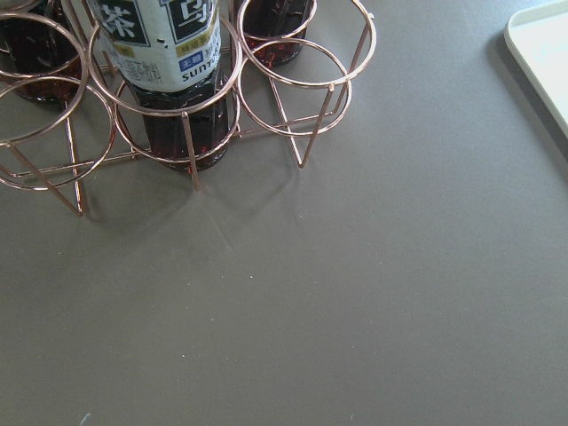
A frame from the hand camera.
distance camera the spot at pixel column 188, row 173
Answer:
approx. 33.8 cm
distance from the spot at pixel column 267, row 23 to the spot at pixel column 518, row 233?
Answer:
approx. 27.7 cm
At what distance from the camera does the spot at pixel column 156, row 282 appear?
Answer:
approx. 30.8 cm
I'd like the distance from the camera to the spot at pixel column 335, row 270.
Answer:
approx. 32.9 cm
camera to the spot at pixel column 518, row 233 distance pls
Answer:
approx. 36.2 cm
